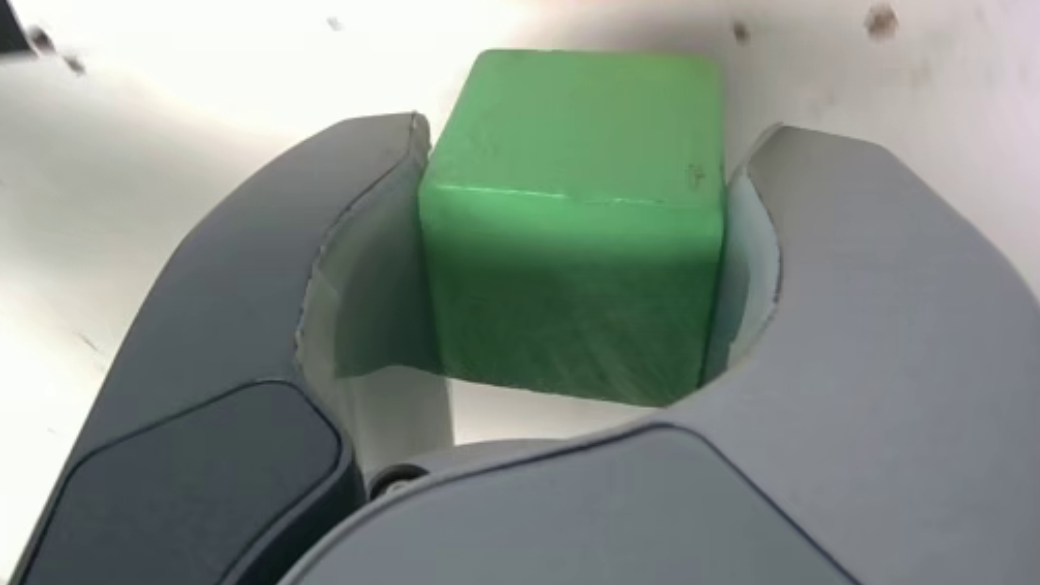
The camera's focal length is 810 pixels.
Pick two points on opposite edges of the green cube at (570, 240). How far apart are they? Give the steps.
Actual size ≈ 5.3 cm
Opposite edges: (565, 393), (578, 52)
Size in the image = √((578 - 565)² + (393 - 52)²) = 341 px
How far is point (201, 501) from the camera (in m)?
0.066
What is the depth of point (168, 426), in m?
0.073
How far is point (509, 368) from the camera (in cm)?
11.8
